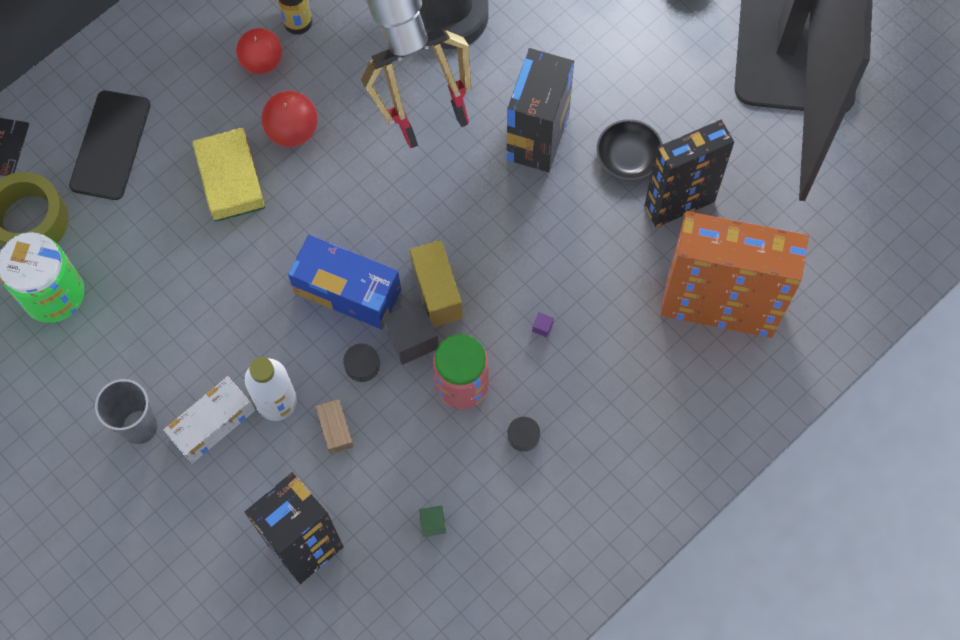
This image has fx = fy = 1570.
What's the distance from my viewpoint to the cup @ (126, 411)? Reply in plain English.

The cup @ (126, 411) lies at roughly 207 cm from the camera.

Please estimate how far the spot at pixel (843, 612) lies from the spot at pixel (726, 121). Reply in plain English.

From the spot at pixel (843, 612) to the spot at pixel (726, 121) it is 95 cm.

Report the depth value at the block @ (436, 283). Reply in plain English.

The depth of the block @ (436, 283) is 207 cm.

